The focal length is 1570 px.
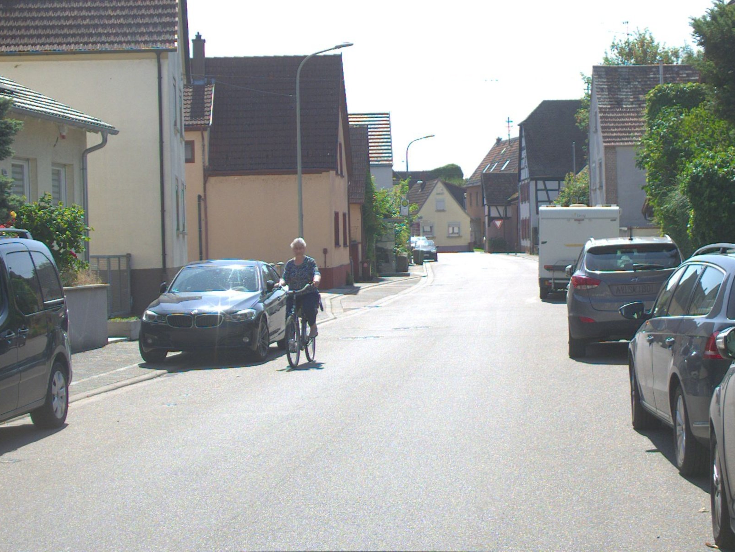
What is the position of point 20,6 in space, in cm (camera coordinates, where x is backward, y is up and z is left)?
(-3986, 678, 880)

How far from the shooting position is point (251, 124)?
5971cm

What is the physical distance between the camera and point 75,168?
1297 inches

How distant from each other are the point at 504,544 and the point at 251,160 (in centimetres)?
5104

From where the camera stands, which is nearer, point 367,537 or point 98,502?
point 367,537

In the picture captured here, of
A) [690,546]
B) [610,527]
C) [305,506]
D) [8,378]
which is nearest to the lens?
[690,546]

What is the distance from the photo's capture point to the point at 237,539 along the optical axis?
832 centimetres

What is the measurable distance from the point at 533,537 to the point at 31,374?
6.10 meters

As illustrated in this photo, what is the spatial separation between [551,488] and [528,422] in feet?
12.6

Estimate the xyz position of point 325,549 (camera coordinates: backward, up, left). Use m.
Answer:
(-8.02, -1.38, 0.21)

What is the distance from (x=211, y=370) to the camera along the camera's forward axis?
22117 mm

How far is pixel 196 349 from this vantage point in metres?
22.7

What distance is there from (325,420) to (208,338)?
8.34m

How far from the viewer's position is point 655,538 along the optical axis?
8358mm

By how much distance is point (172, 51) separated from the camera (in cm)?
3877

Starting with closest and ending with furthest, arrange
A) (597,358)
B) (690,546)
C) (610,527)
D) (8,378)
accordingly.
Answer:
1. (690,546)
2. (610,527)
3. (8,378)
4. (597,358)

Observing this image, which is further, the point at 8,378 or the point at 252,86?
the point at 252,86

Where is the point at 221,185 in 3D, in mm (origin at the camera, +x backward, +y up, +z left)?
(-58607, 3355, 5433)

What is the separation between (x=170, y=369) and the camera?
873 inches

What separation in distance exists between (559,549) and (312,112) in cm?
5256

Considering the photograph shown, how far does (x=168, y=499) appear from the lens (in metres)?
9.94

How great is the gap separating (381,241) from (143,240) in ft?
110

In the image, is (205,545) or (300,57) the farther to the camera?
(300,57)
